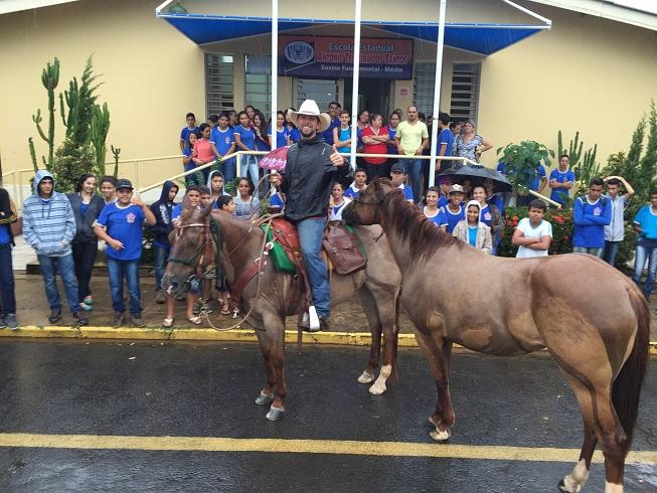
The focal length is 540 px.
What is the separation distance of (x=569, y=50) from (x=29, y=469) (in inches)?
536

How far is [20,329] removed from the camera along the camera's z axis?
700cm

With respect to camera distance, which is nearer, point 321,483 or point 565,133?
point 321,483

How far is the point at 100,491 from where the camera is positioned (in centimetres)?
382

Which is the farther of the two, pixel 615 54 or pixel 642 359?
pixel 615 54

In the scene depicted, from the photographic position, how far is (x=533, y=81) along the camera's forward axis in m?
13.3

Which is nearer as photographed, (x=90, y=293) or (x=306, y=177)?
(x=306, y=177)

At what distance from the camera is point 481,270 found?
423 cm

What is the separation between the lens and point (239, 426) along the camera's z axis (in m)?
4.80

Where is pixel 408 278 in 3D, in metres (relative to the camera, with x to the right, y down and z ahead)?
(0.69, 0.27, 4.67)

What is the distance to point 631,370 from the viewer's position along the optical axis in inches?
145

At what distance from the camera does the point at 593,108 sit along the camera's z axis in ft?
43.5

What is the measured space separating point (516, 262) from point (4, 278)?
6.25 m

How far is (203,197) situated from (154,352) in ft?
6.61

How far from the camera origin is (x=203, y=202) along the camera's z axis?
685 cm

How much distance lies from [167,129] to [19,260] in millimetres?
4994

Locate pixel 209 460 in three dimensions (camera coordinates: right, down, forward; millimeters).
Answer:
(-925, 1665, 4234)

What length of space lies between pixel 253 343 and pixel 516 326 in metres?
3.84

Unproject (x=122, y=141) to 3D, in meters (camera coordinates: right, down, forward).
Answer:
(-5.09, -2.60, 13.42)

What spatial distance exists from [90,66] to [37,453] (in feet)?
29.2

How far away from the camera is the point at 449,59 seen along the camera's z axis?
526 inches

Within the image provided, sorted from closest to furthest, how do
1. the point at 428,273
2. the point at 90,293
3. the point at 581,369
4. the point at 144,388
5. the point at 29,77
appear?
the point at 581,369
the point at 428,273
the point at 144,388
the point at 90,293
the point at 29,77

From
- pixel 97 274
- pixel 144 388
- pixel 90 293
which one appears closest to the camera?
pixel 144 388
